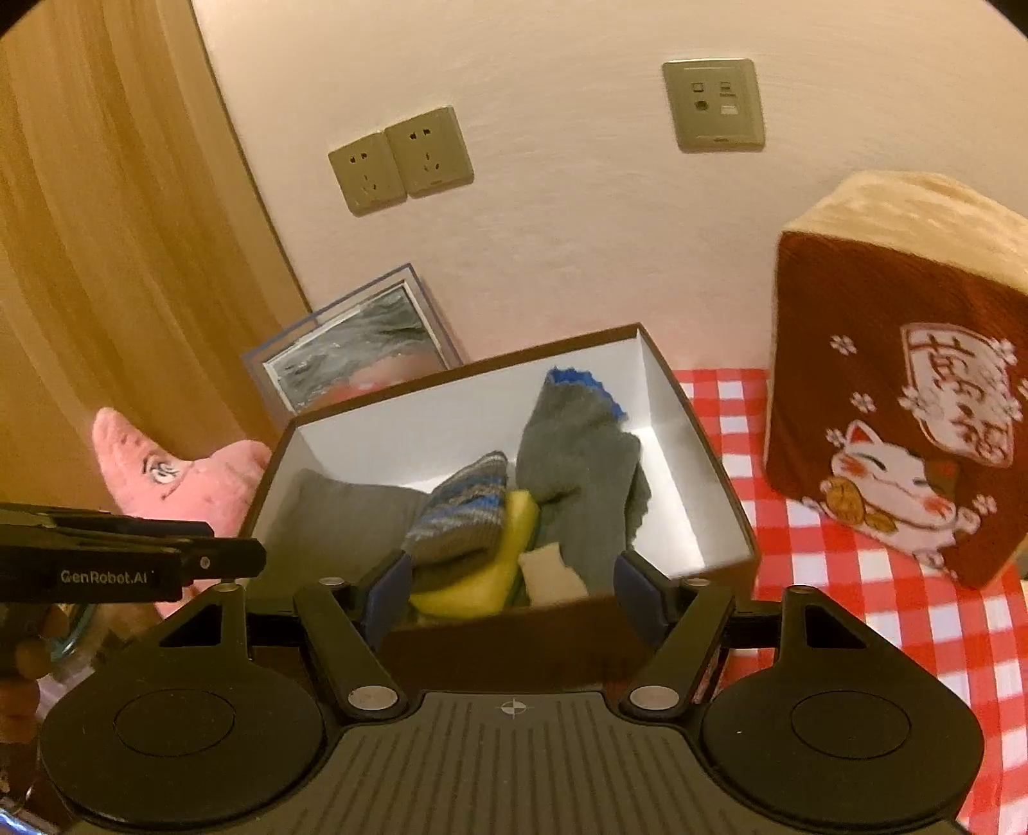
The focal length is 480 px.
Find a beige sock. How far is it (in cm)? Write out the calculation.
Pixel: (552, 571)
Opposite edges: (525, 583), (572, 570)
Span in pixels = √((572 - 525)² + (583 - 570)²) = 49 px
Physical span ≈ 3.6 cm
Distance from the camera = focal length · physical span / span in pixels = 480 · 3.6 / 49 = 35.3 cm
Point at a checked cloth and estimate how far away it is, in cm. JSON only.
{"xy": [835, 578], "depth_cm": 28.8}
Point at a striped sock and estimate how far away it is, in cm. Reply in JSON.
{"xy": [463, 514], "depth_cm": 35.1}
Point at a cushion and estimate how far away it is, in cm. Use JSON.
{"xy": [900, 411], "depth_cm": 22.7}
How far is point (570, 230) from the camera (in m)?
0.464
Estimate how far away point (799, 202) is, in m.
0.356
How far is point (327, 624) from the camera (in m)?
0.076
